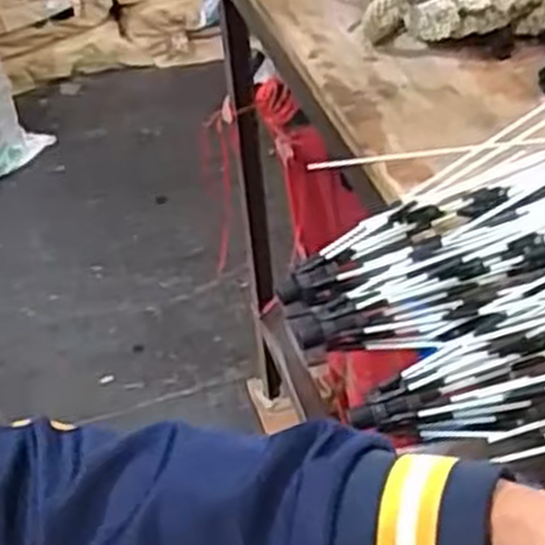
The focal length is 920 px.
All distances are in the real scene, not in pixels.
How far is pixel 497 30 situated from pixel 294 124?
42.8cm

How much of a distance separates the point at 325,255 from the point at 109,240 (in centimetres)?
129.4

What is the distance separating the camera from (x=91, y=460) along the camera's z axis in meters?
0.345

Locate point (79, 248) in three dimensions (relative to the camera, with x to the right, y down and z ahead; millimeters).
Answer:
(-360, -42, 1788)

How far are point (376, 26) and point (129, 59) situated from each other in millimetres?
1580

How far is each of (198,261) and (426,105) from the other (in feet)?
3.358

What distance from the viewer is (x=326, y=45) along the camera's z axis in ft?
2.692

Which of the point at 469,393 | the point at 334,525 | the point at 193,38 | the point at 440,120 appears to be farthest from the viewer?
the point at 193,38

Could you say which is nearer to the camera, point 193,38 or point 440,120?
point 440,120

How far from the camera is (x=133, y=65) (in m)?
2.303

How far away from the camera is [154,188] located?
1917 millimetres

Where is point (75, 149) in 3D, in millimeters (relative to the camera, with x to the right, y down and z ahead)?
(-419, -263, 2058)

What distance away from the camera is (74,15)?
217.9cm

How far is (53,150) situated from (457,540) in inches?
73.73

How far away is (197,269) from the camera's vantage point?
170.8 cm

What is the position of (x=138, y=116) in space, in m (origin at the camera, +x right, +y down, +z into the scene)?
(-0.295, -0.346, 2.126)

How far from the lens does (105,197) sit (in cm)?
190.8

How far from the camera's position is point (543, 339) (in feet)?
1.483

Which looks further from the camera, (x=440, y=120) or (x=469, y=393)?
(x=440, y=120)

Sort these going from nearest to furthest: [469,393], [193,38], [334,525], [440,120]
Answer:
[334,525] < [469,393] < [440,120] < [193,38]

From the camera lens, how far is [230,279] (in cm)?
168.0

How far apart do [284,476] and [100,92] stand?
2.011 m

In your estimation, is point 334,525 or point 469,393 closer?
point 334,525
